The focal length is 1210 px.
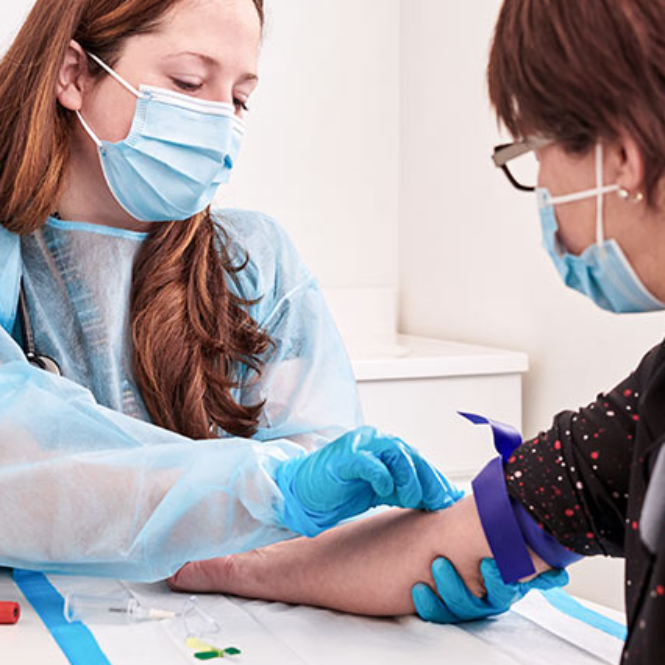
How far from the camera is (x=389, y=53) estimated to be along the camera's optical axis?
2871 mm

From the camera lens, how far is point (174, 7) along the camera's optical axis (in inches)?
55.3

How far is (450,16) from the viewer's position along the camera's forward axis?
2676 millimetres

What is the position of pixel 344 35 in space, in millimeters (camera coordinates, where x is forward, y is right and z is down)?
(2829, 28, -704)

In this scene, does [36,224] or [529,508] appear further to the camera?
[36,224]

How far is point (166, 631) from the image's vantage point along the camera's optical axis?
3.47 ft

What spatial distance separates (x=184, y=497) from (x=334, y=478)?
0.46 ft

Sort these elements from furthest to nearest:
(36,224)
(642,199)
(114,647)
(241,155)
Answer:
(241,155) > (36,224) > (114,647) > (642,199)

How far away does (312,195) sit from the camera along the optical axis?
111 inches

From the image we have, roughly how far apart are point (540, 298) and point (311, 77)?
2.68 ft

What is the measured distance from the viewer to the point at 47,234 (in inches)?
56.6

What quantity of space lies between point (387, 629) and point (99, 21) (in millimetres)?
797

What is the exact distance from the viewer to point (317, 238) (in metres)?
2.85

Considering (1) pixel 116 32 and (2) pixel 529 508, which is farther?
(1) pixel 116 32

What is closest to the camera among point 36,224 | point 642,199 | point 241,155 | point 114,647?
point 642,199

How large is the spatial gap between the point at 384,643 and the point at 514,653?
11cm

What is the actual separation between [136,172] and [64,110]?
0.13 metres

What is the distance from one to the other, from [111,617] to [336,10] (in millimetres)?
2005

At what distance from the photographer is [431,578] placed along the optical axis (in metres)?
1.12

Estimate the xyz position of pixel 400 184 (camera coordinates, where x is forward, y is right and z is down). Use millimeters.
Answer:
(2910, 165, -357)

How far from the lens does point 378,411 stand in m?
2.29

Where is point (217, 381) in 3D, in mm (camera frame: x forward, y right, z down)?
(1451, -137, 59)
